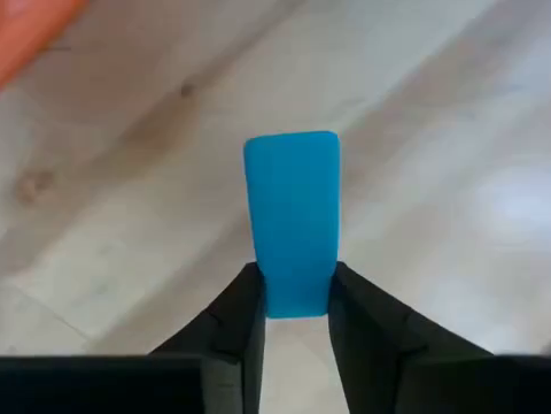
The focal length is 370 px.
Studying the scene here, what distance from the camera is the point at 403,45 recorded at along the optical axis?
12.4cm

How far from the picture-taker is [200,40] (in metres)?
0.11

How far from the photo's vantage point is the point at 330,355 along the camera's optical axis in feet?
0.55

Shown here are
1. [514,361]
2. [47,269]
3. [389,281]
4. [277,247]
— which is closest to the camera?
[514,361]

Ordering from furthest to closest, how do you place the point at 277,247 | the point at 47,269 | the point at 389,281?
the point at 389,281 > the point at 47,269 > the point at 277,247

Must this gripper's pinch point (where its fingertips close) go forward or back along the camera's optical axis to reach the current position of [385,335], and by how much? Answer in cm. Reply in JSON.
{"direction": "back", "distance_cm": 4.5}

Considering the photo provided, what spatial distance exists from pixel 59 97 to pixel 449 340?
113 millimetres

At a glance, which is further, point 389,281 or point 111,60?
point 389,281

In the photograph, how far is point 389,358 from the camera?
0.205ft

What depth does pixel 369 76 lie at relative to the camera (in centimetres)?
12.5

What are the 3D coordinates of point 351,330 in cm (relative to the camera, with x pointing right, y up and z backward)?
(1.6, -2.6, -8.0)

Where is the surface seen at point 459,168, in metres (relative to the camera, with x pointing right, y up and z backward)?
(0.072, 0.015, -0.148)

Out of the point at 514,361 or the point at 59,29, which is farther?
the point at 59,29

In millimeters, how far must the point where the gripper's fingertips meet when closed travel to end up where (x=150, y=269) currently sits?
53

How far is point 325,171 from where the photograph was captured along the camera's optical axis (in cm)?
8.4

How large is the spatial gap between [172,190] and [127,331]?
0.190 feet

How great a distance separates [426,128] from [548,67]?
52mm

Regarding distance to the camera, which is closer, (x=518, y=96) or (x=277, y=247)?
(x=277, y=247)

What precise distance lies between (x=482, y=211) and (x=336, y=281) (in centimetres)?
10.0

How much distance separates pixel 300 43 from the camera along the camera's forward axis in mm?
115

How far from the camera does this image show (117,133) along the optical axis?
0.11 m

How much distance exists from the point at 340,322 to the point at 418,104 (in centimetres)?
8.5

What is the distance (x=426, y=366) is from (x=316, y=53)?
0.10 m

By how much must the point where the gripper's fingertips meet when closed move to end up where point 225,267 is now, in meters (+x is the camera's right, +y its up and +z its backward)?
(-0.023, -0.002, -0.028)

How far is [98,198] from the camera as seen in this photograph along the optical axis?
0.381 feet

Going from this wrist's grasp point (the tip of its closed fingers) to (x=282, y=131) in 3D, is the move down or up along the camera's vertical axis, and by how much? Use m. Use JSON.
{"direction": "up", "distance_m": 0.045}

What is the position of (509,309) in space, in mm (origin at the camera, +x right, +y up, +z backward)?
(115, -51, -187)
